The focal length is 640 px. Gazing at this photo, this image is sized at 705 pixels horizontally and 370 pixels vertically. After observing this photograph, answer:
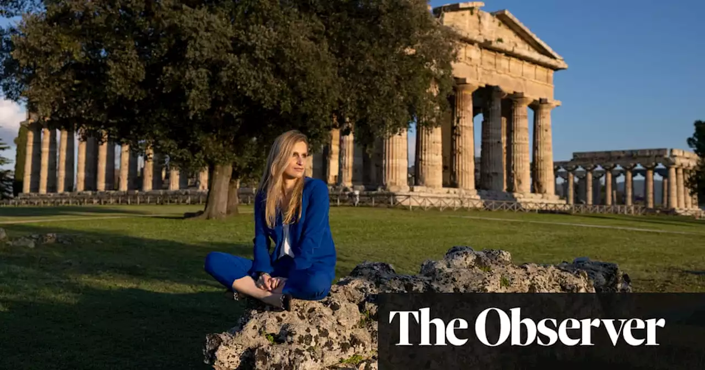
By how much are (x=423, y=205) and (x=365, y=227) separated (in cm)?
1513

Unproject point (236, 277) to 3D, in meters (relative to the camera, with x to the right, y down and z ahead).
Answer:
(-0.87, 0.70, 4.83)

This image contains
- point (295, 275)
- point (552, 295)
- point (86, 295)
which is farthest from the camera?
point (86, 295)

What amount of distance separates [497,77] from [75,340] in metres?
44.0

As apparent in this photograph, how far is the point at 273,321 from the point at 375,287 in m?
0.94

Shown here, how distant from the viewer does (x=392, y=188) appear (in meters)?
40.0

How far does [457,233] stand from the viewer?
72.7 feet

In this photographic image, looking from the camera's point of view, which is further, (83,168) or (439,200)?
(83,168)

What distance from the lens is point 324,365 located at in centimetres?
429

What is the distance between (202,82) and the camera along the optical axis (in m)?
20.3

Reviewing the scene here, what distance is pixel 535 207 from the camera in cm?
4372

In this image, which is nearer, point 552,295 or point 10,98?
point 552,295

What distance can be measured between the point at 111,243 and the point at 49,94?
7986mm

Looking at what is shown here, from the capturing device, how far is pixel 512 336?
5383mm

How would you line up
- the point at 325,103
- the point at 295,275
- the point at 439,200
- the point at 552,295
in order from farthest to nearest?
the point at 439,200
the point at 325,103
the point at 552,295
the point at 295,275

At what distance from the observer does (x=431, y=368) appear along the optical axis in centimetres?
485

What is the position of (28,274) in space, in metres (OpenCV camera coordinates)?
(-5.44, 1.50, 10.83)

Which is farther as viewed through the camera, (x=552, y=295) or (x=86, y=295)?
(x=86, y=295)

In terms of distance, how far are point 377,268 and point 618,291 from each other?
305cm

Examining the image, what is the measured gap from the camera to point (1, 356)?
5973 mm

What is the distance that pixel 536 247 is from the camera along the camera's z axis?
18328mm

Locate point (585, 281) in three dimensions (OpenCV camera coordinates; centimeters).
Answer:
(231, 95, 639)

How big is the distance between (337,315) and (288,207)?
90cm
